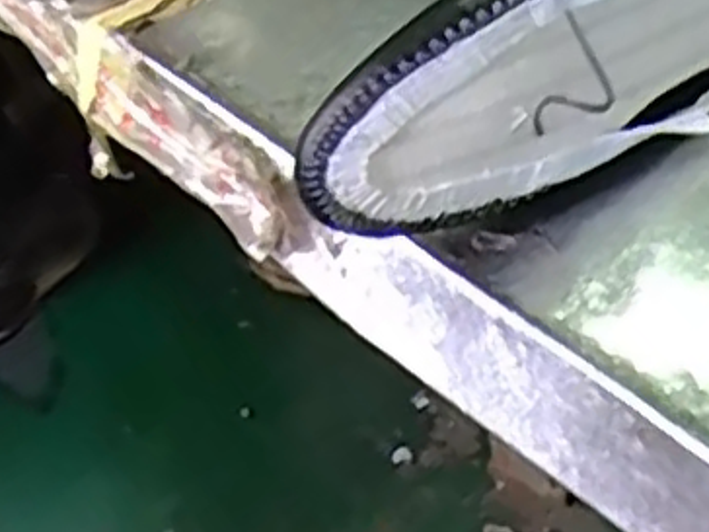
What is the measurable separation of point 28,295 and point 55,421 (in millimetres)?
252

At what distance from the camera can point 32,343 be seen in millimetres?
1441

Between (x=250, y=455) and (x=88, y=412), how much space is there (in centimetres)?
21.2

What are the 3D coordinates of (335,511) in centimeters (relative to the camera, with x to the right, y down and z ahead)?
(-1.9, 26.2, 121.9)

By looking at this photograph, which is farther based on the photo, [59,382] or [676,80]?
[59,382]

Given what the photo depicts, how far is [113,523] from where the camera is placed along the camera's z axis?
49.36 inches

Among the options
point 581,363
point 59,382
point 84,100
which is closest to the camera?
point 581,363

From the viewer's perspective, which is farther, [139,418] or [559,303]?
[139,418]

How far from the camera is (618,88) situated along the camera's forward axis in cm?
45.9

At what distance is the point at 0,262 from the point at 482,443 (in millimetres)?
688

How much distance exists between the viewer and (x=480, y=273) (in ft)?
1.531

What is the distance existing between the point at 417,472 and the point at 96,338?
44.7 cm

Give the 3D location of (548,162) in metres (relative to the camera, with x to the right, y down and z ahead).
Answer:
(0.079, -0.042, 0.458)

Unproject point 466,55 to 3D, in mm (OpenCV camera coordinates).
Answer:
(42, -79, 426)

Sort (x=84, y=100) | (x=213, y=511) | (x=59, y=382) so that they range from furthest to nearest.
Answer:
(x=59, y=382)
(x=213, y=511)
(x=84, y=100)

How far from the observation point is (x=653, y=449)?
15.45 inches

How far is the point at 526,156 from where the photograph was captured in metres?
0.453

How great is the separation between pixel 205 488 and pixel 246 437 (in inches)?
2.97

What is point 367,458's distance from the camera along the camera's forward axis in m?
1.261

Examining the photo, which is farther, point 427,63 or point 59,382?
point 59,382

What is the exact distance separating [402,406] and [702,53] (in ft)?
2.784

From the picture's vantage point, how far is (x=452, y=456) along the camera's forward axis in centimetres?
124.2

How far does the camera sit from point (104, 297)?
1449mm
